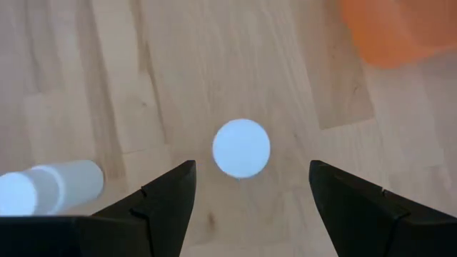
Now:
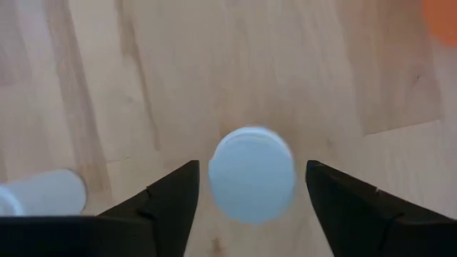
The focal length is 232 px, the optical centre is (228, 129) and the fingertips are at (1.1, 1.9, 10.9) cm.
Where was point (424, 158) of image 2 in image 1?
[366, 147]
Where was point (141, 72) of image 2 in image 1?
[154, 83]
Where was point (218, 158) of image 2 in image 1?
[216, 144]
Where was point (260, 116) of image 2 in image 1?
[245, 115]
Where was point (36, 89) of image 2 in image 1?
[67, 95]
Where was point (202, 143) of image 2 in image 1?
[200, 138]
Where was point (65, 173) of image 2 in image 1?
[87, 164]
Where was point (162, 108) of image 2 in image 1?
[170, 111]
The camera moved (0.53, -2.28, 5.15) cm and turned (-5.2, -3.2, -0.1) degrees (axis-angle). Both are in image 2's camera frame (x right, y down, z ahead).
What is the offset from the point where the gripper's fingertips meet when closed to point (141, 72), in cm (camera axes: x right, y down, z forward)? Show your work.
Match in image 1: (154, 83)
Lens distortion: small
Without the rotation = (154, 83) rotated by (5.2, 3.2, 0.1) degrees = (167, 61)
Shift in x = 167 - 141 = 26 px
Pixels from centre = 167 - 228 = -61 px
Depth = (focal length * move right - pixels from centre * move ahead) / shift = (232 * 0.53 - (-61) * 5.15) / 26 = (122.96 - (-314.15)) / 26 = 437.11 / 26 = 16.8 cm
Right of the camera = (x - centre x) * depth / focal length = (141 - 228) * 16.8 / 232 = -6.3 cm
Down from the camera = (y - centre y) * depth / focal length = (72 - 129) * 16.8 / 232 = -4.1 cm
From the fingertips = (right, down, depth) - fingertips = (-6.3, -4.1, 16.8) - (1.1, 1.9, 10.9) = (-7.4, -6.0, 5.9) cm
Would the fingertips close on that exact spot? no
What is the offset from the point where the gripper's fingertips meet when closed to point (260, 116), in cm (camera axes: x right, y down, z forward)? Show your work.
Match in image 1: (245, 115)
Lens distortion: small
Without the rotation = (245, 115) rotated by (5.2, 3.2, 0.1) degrees = (258, 94)
Shift in y = 94 - 116 = -22 px
Pixels from centre = 94 - 129 = -35 px
Depth = (focal length * move down - pixels from centre * move ahead) / shift = (232 * (-2.28) - (-35) * 5.15) / (-22) = (-528.96 - (-180.25)) / (-22) = -348.71 / (-22) = 15.9 cm
Right of the camera = (x - centre x) * depth / focal length = (260 - 228) * 15.9 / 232 = 2.2 cm
Down from the camera = (y - centre y) * depth / focal length = (116 - 129) * 15.9 / 232 = -0.9 cm
From the fingertips = (right, down, depth) - fingertips = (2.2, -0.9, 15.9) - (1.1, 1.9, 10.9) = (1.1, -2.8, 5.0) cm
Would the fingertips close on that exact spot? no
